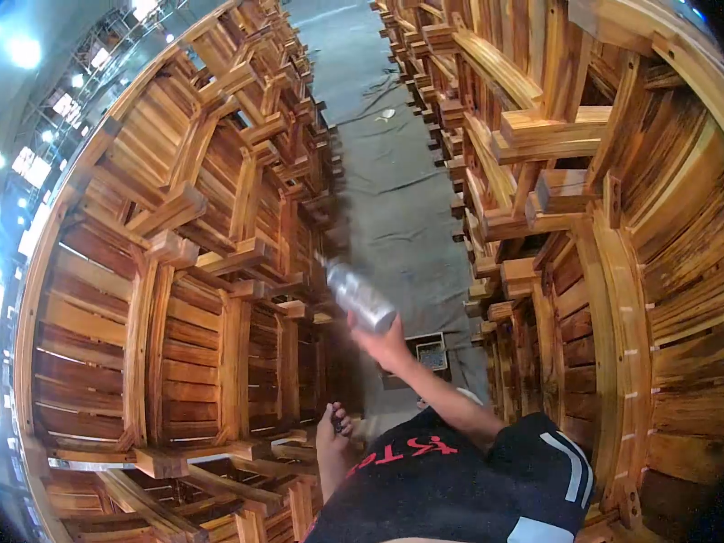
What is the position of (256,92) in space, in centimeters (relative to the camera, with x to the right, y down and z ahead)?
(-53.8, -92.1, 113.9)

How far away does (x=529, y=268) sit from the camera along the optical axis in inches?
21.17

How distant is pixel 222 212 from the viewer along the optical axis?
82.0cm

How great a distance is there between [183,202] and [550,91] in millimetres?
771

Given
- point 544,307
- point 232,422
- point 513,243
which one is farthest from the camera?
point 513,243

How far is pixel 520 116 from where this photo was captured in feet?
1.112

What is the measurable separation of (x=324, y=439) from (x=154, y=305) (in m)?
0.457

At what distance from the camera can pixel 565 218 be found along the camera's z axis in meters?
0.321

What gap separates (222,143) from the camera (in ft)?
2.851

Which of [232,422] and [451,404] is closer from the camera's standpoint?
[451,404]

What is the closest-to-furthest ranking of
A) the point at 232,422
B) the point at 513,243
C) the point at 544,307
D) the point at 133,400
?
the point at 133,400, the point at 544,307, the point at 232,422, the point at 513,243

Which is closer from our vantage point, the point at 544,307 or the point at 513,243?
the point at 544,307

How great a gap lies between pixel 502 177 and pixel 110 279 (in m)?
0.989

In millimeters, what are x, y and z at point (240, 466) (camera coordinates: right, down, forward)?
(-461, 761, 805)

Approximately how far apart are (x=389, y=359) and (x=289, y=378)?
2.473 feet

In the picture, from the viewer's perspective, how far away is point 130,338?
1.323 feet

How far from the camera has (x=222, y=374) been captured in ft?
2.154

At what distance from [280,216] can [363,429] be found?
1.144m

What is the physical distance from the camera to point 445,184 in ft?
6.058

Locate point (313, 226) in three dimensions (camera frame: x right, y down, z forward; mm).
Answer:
(-250, -232, 1404)

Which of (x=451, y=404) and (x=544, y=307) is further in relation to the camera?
(x=544, y=307)

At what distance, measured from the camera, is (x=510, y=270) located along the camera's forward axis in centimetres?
56.3

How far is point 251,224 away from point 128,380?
646mm
